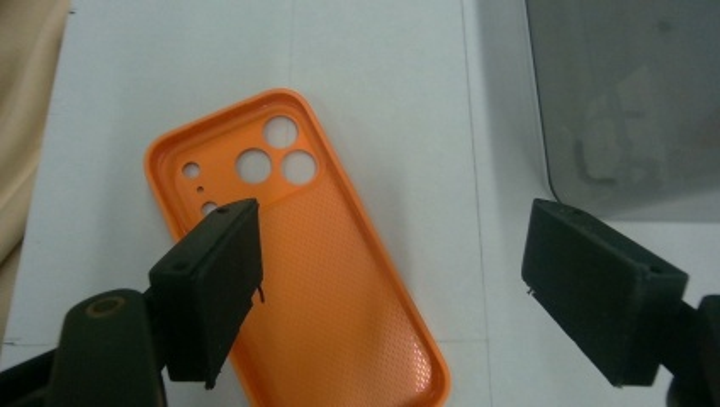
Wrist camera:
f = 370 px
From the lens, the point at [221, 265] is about 7.4 cm away.
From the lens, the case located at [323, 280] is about 16.4 cm away.
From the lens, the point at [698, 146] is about 11.0 cm away.
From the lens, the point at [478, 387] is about 16.1 cm away.
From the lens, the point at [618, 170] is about 14.2 cm away.
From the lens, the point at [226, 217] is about 8.6 cm away.
